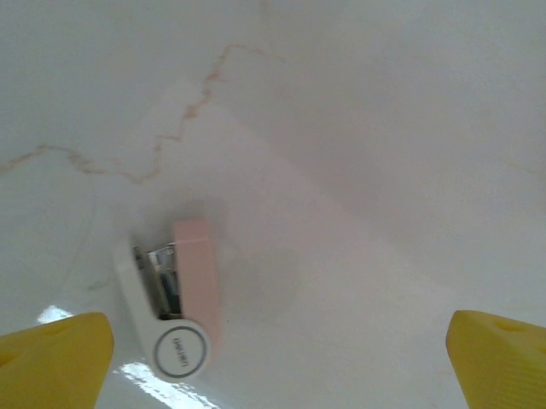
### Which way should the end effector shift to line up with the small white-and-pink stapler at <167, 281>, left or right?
left

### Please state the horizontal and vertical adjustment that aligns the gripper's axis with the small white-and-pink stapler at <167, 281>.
left 4.8 centimeters, then down 2.1 centimeters

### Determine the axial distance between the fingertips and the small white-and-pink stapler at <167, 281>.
4.7 centimeters

